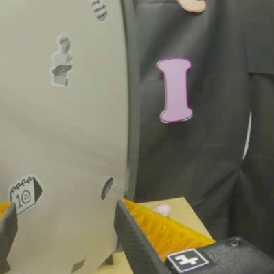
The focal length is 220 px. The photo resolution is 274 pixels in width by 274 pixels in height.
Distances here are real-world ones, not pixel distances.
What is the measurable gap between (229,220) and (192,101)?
34.97 inches

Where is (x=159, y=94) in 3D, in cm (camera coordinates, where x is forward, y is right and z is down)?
(96.9, 10.6, -20.7)

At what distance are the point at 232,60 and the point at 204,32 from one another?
8.27 inches

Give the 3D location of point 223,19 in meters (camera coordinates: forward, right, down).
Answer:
(0.951, 0.509, -0.645)

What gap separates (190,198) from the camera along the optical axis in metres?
1.215

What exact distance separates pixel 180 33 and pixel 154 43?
148 millimetres

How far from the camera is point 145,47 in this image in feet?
2.977

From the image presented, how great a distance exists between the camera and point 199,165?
1.151m

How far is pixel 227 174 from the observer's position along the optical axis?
1217 millimetres

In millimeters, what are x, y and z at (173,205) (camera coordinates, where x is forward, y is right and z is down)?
(943, 177, 337)

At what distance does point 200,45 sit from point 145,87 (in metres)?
0.371

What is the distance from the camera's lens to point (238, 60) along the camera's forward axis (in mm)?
1028

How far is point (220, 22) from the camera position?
0.951 metres

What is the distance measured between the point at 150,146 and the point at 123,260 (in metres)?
0.581

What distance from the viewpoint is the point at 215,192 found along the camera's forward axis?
124.1cm

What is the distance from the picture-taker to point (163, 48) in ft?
3.037

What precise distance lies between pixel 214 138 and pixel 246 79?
0.393m

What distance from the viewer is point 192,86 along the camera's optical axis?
1.004 meters
